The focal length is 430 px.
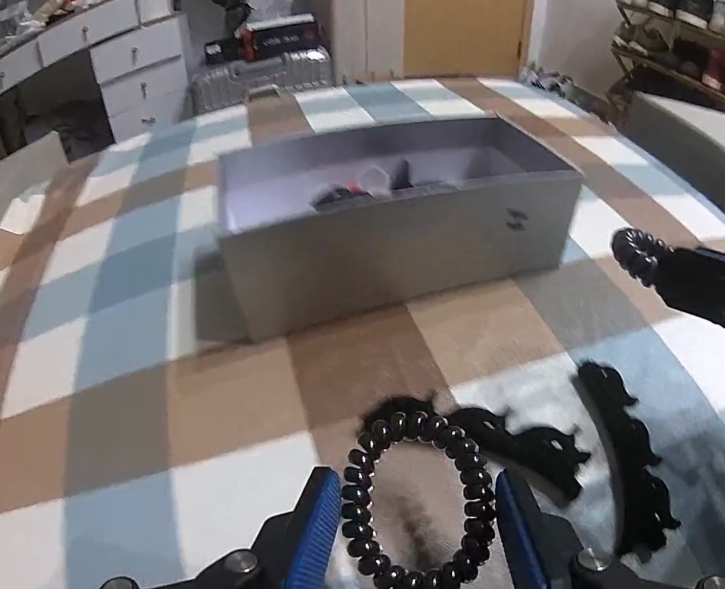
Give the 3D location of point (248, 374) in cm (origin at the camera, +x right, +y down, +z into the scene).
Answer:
(-5.4, 3.6, 19.6)

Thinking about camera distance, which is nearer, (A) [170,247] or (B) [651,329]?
(B) [651,329]

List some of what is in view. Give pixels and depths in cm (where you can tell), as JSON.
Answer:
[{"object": "open grey box", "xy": [396, 244], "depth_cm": 19.6}, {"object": "black spiral hair tie", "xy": [417, 505]}]

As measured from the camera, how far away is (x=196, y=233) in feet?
0.957

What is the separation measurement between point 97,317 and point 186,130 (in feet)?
1.054

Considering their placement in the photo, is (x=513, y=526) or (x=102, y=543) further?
(x=102, y=543)

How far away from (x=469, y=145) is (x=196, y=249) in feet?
0.639

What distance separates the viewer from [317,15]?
1.510 metres

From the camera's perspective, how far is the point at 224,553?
0.440ft

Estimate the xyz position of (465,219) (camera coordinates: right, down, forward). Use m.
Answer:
(0.047, -0.036, 0.197)

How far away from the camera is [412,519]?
0.461 feet

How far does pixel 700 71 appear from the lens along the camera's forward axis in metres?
0.979

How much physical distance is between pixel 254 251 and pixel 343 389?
0.071 metres

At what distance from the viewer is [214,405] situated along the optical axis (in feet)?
0.605

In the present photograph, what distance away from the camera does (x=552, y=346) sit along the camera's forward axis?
19.7cm

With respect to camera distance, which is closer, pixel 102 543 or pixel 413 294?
pixel 102 543

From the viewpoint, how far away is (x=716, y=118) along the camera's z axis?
1.410 feet

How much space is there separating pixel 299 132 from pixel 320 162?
186mm
